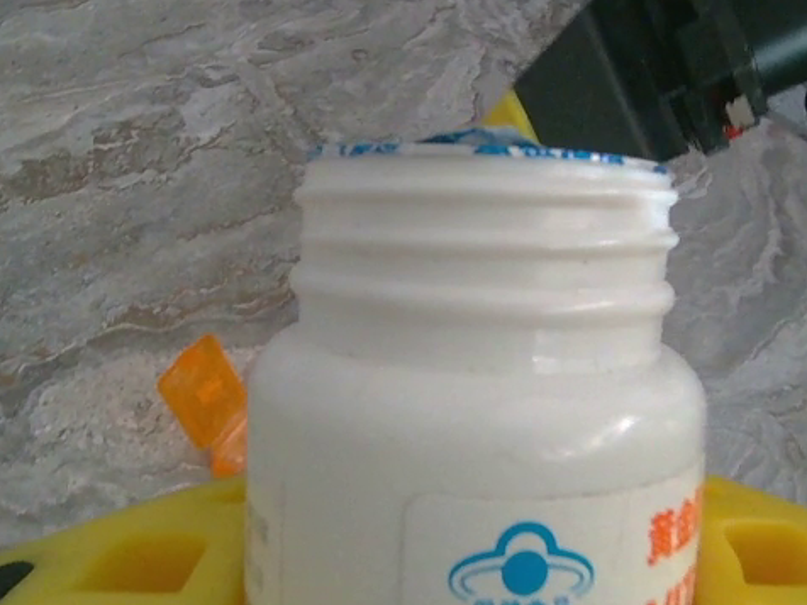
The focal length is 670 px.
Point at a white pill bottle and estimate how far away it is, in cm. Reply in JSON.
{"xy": [477, 421], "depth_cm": 5.0}
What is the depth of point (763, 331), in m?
0.431
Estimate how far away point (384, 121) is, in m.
0.432
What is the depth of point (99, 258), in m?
0.310
